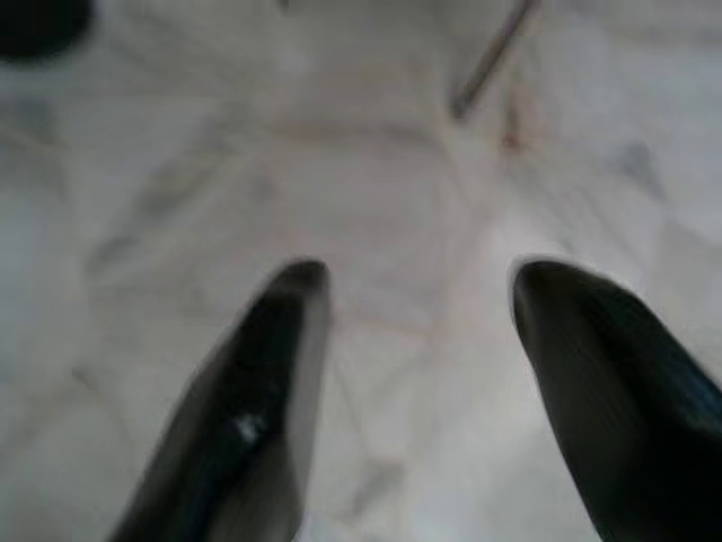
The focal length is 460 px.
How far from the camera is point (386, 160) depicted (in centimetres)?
84.1

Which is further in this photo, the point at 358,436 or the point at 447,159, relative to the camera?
the point at 447,159

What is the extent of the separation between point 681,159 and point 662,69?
0.196m

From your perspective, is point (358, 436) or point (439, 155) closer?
point (358, 436)

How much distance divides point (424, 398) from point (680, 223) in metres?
0.593

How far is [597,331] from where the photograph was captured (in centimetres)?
6.7

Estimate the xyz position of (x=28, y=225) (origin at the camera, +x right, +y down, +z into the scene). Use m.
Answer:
(-0.579, -0.064, 0.815)

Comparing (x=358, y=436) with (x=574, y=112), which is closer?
(x=358, y=436)

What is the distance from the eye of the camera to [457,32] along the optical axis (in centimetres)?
90.8

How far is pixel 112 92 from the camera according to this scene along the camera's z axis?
838mm

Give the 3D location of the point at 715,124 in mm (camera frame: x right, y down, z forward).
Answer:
(715, -271, 909)

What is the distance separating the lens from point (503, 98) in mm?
880

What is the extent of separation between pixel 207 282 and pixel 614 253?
2.406ft

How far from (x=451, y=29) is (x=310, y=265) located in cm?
96.2

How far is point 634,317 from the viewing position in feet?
0.212

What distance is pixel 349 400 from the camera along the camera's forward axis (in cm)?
72.1

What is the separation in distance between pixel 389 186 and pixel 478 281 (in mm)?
232

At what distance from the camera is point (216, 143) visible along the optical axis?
829 mm

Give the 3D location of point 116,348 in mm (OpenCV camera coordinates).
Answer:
(-420, 151, 804)

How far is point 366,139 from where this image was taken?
0.847 metres

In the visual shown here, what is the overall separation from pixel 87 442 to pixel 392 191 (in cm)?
69.3
